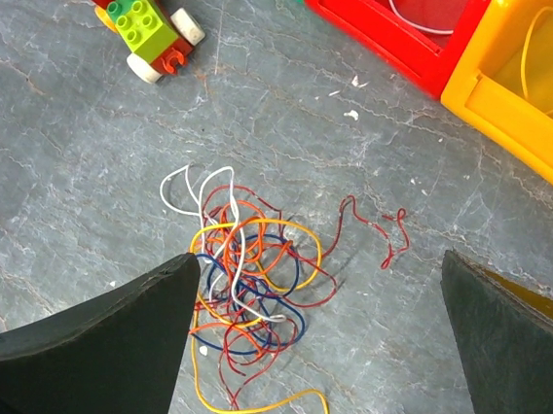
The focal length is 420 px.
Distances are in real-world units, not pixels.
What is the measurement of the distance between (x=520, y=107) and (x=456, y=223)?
0.08 m

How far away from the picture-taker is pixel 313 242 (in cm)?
29.6

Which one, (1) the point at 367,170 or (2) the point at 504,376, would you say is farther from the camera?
(1) the point at 367,170

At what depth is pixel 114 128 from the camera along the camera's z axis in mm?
381

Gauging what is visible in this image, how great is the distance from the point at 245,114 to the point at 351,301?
6.46 inches

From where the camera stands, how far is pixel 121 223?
0.36 metres

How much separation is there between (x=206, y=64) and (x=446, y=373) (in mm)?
293

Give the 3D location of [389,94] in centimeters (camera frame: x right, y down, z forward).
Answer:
(8.0, -7.9, 29.0)

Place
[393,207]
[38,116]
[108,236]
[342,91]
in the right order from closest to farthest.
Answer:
1. [393,207]
2. [342,91]
3. [108,236]
4. [38,116]

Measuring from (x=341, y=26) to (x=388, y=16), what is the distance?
0.04 metres

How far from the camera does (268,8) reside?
339mm

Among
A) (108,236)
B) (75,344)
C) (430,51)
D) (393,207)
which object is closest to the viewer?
(75,344)

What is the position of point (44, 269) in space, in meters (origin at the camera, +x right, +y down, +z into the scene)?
(-0.200, 0.055, 0.387)

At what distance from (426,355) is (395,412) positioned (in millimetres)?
42

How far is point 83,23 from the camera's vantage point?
0.41m

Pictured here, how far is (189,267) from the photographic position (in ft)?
0.47

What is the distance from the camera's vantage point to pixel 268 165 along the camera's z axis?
318mm

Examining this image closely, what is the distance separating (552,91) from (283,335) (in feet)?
0.78

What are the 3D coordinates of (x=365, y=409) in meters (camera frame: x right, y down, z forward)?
(0.058, 0.132, 0.265)

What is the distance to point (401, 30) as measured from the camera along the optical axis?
245 mm

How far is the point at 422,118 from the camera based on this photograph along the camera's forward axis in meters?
0.28

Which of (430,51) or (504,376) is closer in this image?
(504,376)

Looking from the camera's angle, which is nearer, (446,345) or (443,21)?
(446,345)
